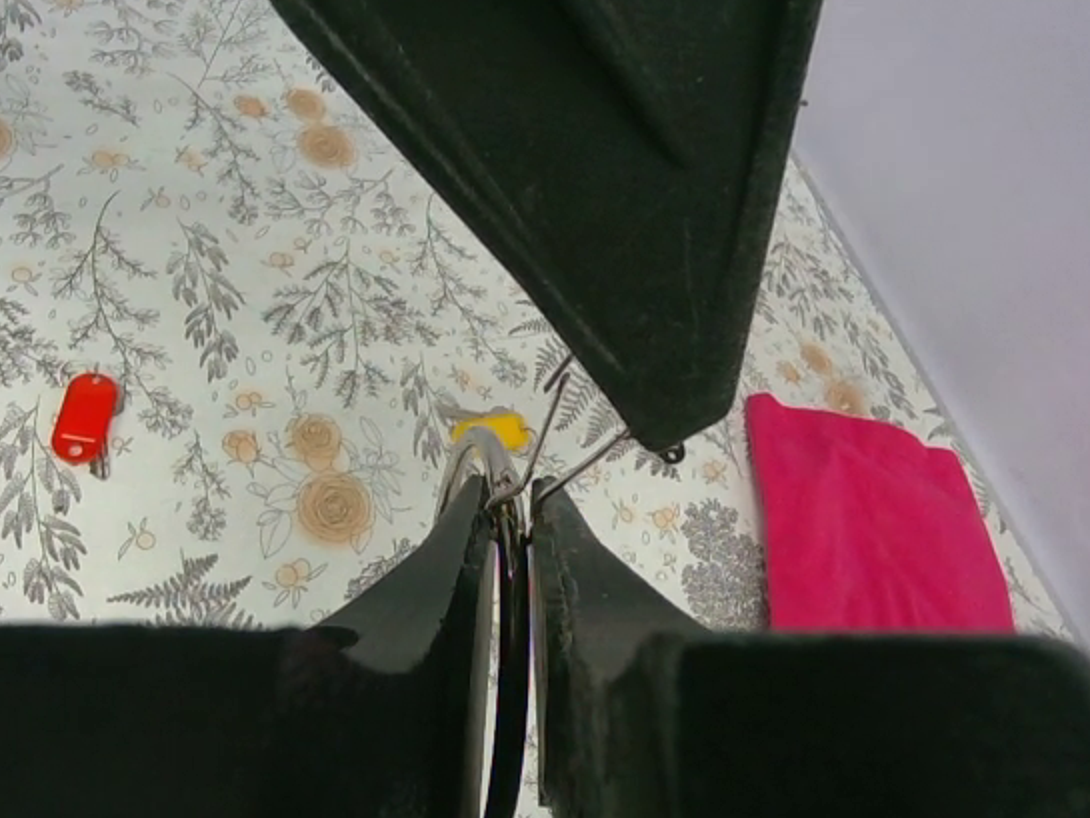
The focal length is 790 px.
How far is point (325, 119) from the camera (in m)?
0.542
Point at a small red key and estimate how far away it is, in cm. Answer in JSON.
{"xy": [93, 397], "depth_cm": 38.0}
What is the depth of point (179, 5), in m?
0.542
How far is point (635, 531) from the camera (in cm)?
47.3
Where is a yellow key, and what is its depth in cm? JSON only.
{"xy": [509, 427], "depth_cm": 46.8}
